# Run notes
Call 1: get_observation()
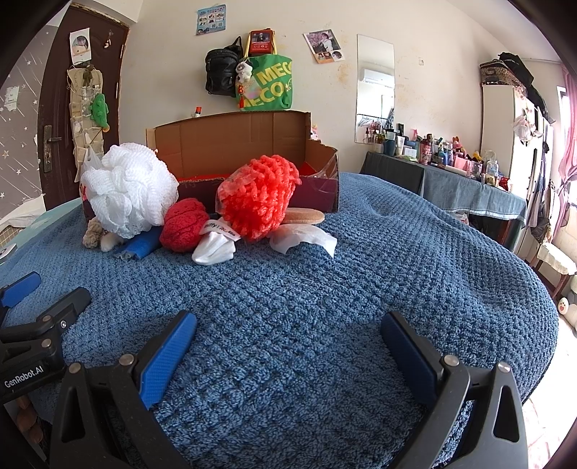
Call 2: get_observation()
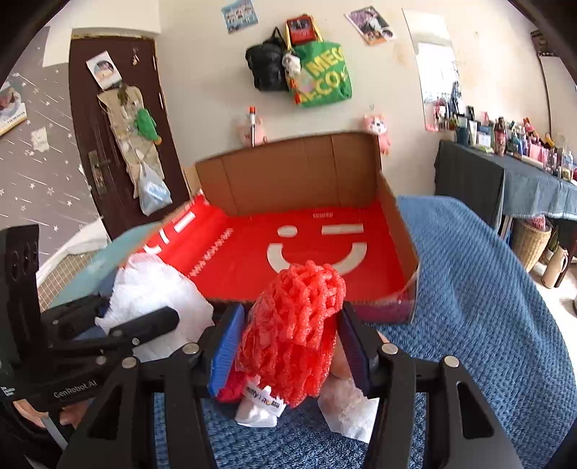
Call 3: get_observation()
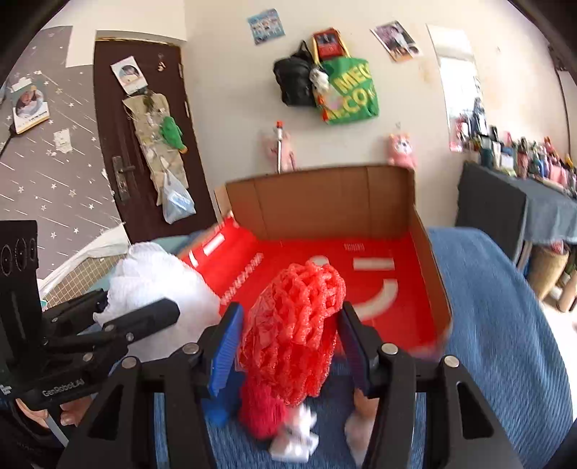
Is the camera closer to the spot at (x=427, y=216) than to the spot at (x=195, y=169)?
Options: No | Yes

Yes

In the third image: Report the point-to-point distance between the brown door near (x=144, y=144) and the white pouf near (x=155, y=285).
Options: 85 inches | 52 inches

52 inches

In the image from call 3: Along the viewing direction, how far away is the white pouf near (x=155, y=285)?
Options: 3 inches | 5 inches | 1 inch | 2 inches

5 inches

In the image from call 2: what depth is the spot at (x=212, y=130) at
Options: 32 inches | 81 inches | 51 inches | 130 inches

51 inches

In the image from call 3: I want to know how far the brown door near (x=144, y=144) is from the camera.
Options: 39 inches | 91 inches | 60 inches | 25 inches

39 inches

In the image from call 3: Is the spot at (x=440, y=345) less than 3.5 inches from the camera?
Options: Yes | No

No

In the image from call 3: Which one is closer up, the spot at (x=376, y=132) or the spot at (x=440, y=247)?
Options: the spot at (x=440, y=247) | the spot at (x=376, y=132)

the spot at (x=440, y=247)

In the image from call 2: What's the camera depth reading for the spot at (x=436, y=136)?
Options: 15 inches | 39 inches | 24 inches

39 inches

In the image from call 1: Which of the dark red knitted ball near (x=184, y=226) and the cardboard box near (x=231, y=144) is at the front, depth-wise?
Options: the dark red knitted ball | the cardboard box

the dark red knitted ball

